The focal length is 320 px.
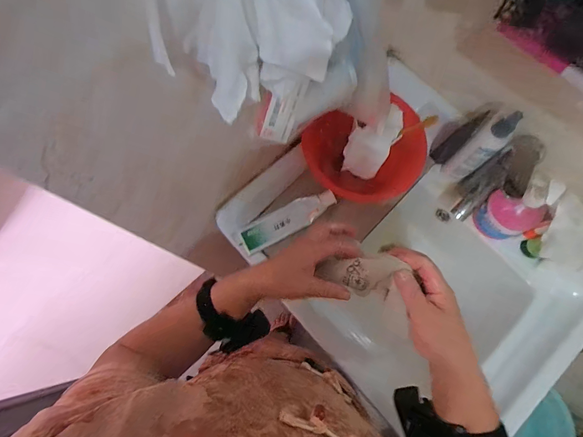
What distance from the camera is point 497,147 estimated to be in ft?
1.667

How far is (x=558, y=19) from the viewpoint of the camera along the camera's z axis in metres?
0.345

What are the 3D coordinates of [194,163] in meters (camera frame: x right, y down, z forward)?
(-0.134, -0.076, 0.445)

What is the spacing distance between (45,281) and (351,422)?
55.05 inches

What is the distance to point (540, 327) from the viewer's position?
1.807 feet

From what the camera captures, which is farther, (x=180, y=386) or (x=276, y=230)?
(x=276, y=230)

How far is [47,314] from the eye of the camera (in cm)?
133.0

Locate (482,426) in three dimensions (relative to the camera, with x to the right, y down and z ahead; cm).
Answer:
(19.0, 20.6, 32.0)

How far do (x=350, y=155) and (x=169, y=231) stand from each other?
32.1cm

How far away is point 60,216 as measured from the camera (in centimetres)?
119.9

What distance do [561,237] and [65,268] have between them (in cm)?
156.4

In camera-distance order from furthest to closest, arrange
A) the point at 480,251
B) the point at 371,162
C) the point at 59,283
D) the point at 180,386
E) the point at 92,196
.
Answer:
1. the point at 59,283
2. the point at 480,251
3. the point at 371,162
4. the point at 92,196
5. the point at 180,386

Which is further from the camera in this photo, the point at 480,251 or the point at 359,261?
the point at 480,251

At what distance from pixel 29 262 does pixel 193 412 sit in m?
1.328

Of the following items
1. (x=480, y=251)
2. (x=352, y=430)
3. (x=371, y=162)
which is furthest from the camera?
(x=480, y=251)

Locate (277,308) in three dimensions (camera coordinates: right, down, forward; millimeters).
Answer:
(-24, 153, 547)

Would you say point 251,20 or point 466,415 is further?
point 466,415

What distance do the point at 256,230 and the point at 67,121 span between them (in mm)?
343

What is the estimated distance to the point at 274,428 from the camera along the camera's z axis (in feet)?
0.859

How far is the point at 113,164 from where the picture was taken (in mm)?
353

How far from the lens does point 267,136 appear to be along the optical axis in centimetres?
38.2

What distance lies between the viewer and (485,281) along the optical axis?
61.6cm
